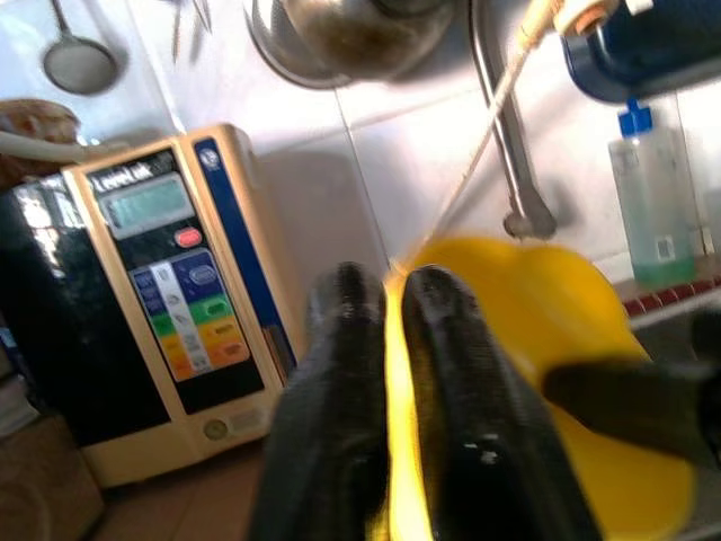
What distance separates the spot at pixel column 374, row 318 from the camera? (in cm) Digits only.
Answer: 7.7
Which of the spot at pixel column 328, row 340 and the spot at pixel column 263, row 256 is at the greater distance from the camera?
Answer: spot at pixel column 263, row 256
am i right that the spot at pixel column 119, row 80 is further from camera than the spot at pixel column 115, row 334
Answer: Yep.
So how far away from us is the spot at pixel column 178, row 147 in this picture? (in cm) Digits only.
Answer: 36.7
